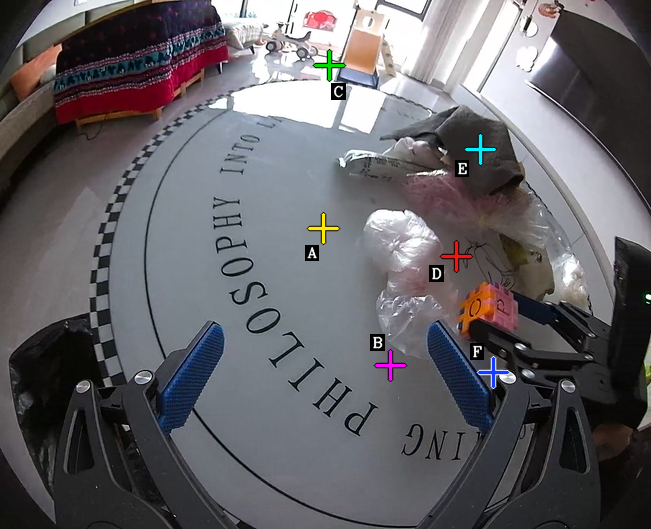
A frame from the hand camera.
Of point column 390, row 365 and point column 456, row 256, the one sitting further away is point column 456, row 256.
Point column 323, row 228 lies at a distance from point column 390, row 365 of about 123 millimeters.
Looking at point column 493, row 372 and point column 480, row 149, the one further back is point column 480, row 149.
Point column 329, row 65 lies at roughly 2117 millimeters from the camera.
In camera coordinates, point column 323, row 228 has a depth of 215 millimeters.
